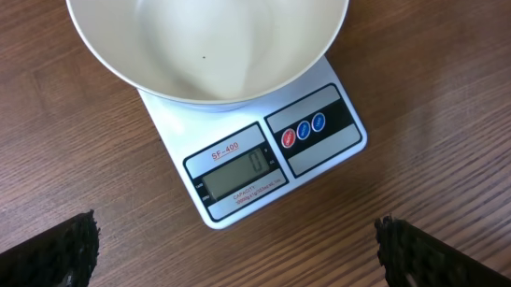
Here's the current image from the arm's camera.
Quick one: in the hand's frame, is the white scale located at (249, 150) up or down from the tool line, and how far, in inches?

2.1 inches down

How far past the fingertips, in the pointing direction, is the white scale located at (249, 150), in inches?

about 5.4 inches

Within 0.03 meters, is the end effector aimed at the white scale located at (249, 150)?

no

